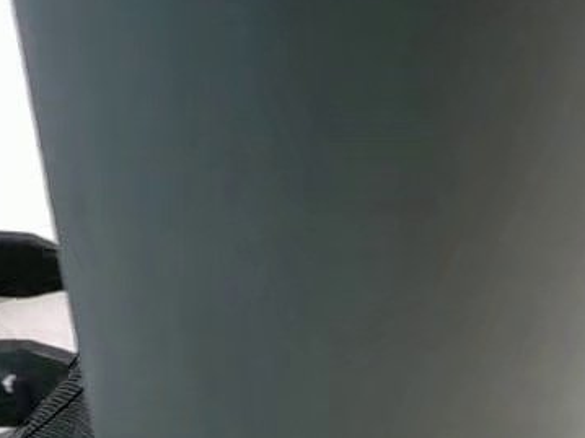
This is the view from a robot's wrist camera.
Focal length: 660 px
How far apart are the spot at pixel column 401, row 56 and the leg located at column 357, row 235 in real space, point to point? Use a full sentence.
The leg located at column 357, row 235 lies at a distance from the spot at pixel column 401, row 56 of about 1.0 centimetres.
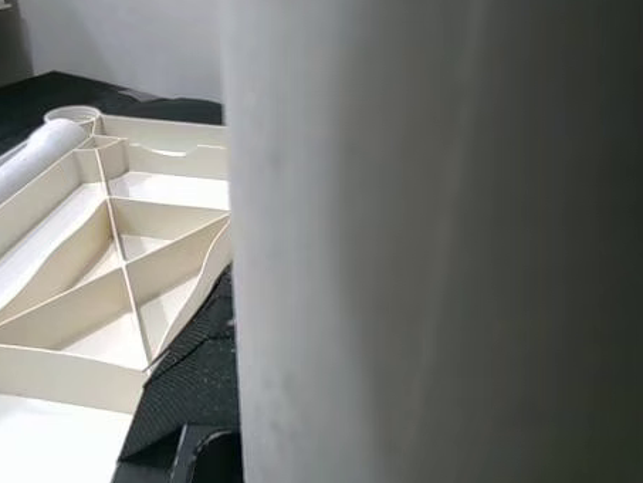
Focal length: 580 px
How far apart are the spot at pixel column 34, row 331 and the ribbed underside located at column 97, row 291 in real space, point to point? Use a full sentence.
The ribbed underside located at column 97, row 291 lies at a distance from the spot at pixel column 34, row 331 of about 3.8 centimetres.
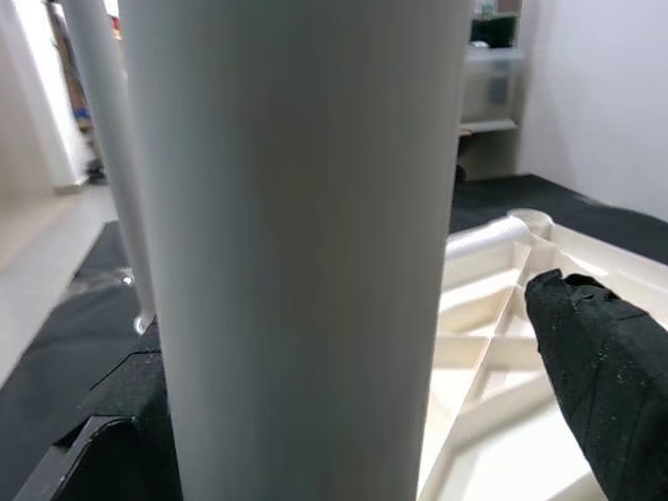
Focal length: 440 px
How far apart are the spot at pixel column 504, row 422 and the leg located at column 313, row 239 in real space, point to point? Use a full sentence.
The leg located at column 313, row 239 lies at a distance from the spot at pixel column 504, row 422 of about 31.5 centimetres.
